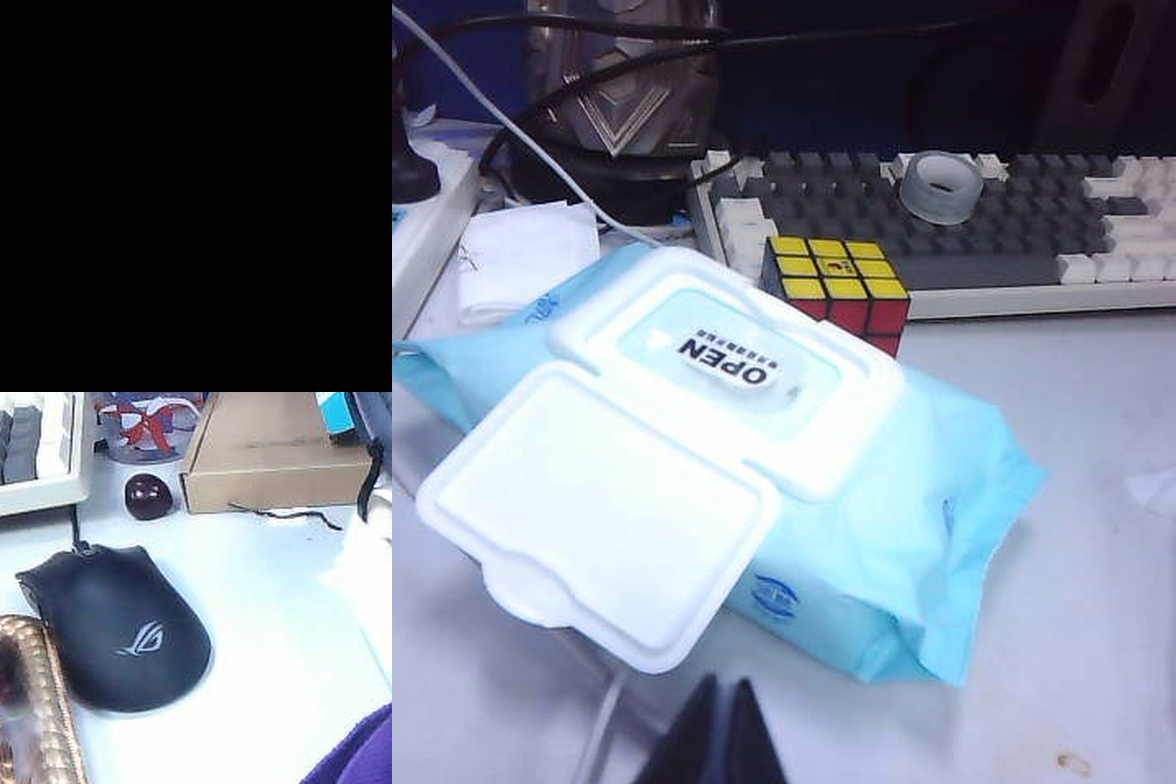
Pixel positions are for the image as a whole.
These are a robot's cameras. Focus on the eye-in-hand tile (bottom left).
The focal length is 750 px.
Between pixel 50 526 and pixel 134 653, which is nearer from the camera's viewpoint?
pixel 134 653

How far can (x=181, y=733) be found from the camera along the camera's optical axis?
0.994ft

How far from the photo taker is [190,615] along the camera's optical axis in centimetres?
34.1

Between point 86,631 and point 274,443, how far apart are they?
202 mm

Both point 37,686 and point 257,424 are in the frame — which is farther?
point 257,424

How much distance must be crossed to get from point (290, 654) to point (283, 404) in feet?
0.811

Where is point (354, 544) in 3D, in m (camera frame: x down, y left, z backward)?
(-0.022, -0.080, -0.372)

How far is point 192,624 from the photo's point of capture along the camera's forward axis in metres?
0.336

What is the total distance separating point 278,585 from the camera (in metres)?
0.380

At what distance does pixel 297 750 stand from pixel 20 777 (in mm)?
100

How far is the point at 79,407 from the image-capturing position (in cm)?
49.0

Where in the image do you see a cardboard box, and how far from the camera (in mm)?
[272, 443], 470 mm

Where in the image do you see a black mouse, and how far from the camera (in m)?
[117, 623], 0.326 m

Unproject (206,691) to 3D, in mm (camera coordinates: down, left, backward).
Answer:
(44, -4, -322)

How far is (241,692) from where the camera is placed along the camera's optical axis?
0.317 metres

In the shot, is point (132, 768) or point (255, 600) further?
point (255, 600)

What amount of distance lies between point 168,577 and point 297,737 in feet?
0.471

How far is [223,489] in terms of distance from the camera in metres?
0.453

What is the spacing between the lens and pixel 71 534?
46.1cm
